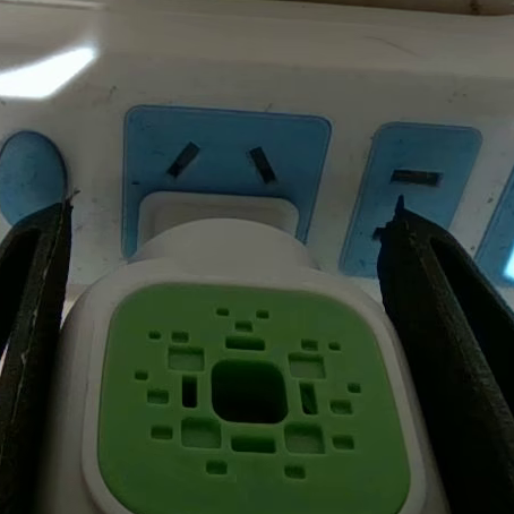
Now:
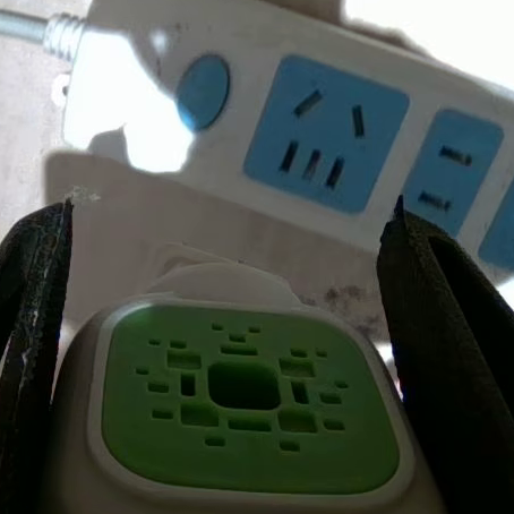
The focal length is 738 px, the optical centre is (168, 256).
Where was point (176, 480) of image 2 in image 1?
on the gripper
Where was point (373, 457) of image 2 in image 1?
on the gripper
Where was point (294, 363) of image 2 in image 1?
on the gripper
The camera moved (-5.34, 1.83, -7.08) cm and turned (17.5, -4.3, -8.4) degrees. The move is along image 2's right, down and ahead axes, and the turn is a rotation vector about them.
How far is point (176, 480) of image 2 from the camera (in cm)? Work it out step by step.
In image 1: it moves with the camera, so can't triangulate
Depth ≈ 7.7 cm
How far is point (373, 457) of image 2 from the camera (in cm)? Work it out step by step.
In image 1: it moves with the camera, so can't triangulate
Depth ≈ 8.1 cm
